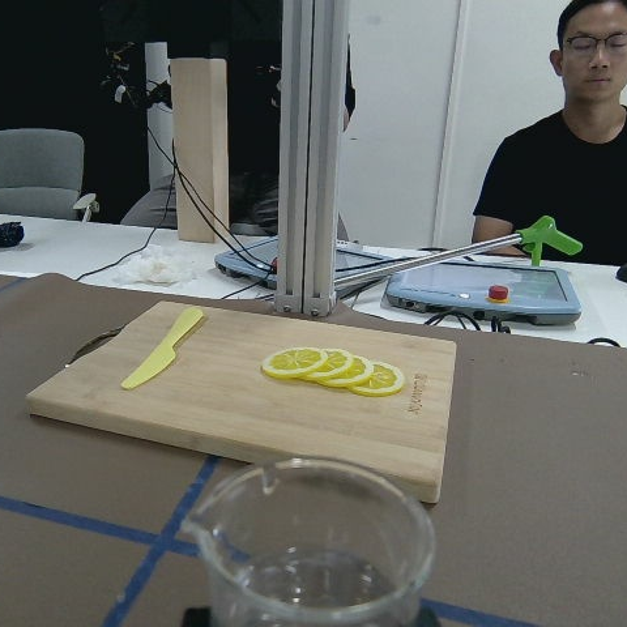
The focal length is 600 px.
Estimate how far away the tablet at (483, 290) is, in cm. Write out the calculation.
True size ≈ 29.5 cm
Endpoints: (389, 283), (576, 298)
Size in pixels = √((576 − 389)² + (298 − 283)²) = 188 px
Distance from the camera = focal length × true size ÷ size in pixels = 600 × 29.5 ÷ 188 = 94.1 cm
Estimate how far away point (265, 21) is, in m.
1.190
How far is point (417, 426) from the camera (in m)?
0.458
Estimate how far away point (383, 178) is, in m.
2.500
